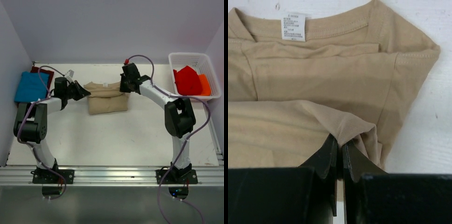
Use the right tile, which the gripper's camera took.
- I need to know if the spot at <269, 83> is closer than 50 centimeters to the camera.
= Yes.
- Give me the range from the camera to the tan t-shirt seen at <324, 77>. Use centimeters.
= 22.9
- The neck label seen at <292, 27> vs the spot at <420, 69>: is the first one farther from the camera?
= Yes.
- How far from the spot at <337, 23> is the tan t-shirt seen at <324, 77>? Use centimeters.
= 6.6
